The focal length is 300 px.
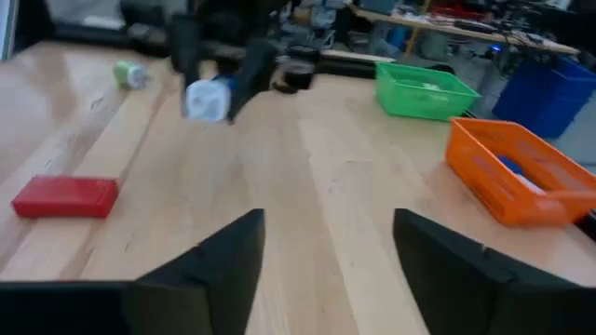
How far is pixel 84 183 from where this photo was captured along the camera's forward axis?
250mm

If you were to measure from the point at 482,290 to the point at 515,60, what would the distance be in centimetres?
343.3

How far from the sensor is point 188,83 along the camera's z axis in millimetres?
249

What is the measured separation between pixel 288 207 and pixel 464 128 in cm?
24.5

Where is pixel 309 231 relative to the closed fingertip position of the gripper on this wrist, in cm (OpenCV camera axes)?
(-0.2, 3.8, 16.4)

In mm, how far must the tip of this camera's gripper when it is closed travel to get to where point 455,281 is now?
47

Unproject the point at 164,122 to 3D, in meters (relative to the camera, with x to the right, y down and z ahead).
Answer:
(-0.170, -0.057, 0.376)

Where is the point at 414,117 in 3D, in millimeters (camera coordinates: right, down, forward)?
(194, -86, 512)

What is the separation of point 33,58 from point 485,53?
14.452ft

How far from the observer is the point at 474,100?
19.27 inches

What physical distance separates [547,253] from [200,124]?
0.411 metres

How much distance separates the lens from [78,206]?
0.771 ft

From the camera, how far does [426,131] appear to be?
482 millimetres

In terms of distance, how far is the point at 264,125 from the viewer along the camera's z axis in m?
0.414

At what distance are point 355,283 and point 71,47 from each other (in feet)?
1.976

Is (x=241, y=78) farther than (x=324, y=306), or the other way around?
(x=241, y=78)

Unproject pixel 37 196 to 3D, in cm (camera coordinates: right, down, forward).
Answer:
(-20.4, 2.2, 23.3)

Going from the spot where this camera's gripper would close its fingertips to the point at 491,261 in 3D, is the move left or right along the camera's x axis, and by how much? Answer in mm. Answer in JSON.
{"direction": "right", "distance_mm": 32}

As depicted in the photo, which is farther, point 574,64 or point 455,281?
point 574,64

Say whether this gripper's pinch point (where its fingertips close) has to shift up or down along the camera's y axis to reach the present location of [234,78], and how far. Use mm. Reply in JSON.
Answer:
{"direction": "up", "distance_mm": 94}

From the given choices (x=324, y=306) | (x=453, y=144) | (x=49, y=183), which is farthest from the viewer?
(x=453, y=144)

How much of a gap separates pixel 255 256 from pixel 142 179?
0.795ft

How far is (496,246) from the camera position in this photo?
0.972 ft

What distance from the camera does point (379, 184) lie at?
34.7 cm

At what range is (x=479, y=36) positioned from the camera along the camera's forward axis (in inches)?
82.23

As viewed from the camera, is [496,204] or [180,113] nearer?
[496,204]

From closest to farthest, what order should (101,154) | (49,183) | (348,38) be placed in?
(49,183) < (101,154) < (348,38)
